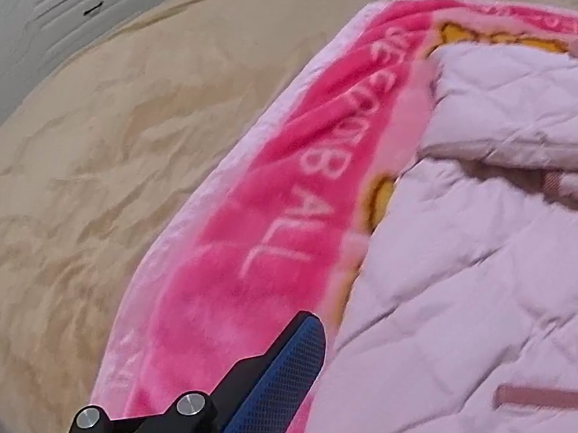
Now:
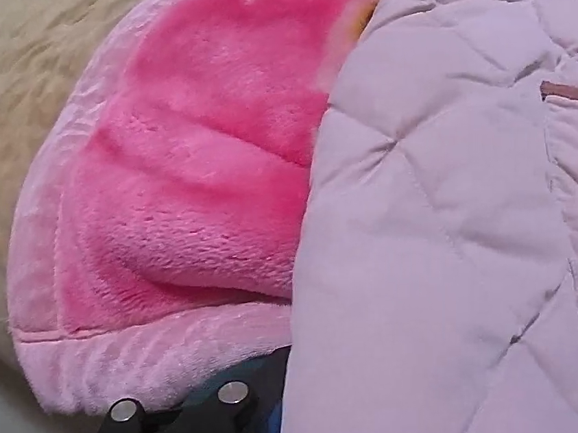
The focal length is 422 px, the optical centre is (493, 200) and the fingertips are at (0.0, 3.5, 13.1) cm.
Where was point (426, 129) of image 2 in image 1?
out of view
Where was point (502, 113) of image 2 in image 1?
out of view
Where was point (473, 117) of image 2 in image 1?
out of view
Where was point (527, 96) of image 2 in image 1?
[475, 418]
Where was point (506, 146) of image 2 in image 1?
out of view
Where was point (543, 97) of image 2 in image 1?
[496, 407]
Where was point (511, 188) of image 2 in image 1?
out of view
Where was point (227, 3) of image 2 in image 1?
[225, 273]
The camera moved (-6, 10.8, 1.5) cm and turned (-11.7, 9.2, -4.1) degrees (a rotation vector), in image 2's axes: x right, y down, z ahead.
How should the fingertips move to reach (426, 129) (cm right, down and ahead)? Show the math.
Match in image 1: out of view, so can't triangulate
Depth ≈ 13.7 cm
Right of the camera = (x − centre x) × depth ÷ focal length = (426 − 493) × 13.7 ÷ 422 = -2.2 cm
Down from the camera = (y − centre y) × depth ÷ focal length = (129 − 200) × 13.7 ÷ 422 = -2.3 cm
Offset = (right, down, depth) − fingertips = (-2.2, -2.3, 13.7) − (0.0, 3.5, 13.1) = (-2.2, -5.8, 0.6) cm
Is that point where the fingertips would close? no
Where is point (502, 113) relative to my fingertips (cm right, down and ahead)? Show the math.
Match in image 1: out of view, so can't triangulate
Depth ≈ 16.0 cm
Right of the camera = (x − centre x) × depth ÷ focal length = (502 − 493) × 16.0 ÷ 422 = 0.3 cm
Down from the camera = (y − centre y) × depth ÷ focal length = (113 − 200) × 16.0 ÷ 422 = -3.3 cm
Offset = (right, down, depth) − fingertips = (0.3, -3.3, 16.0) − (0.0, 3.5, 13.1) = (0.3, -6.8, 2.9) cm
Is that point where the fingertips would close? no
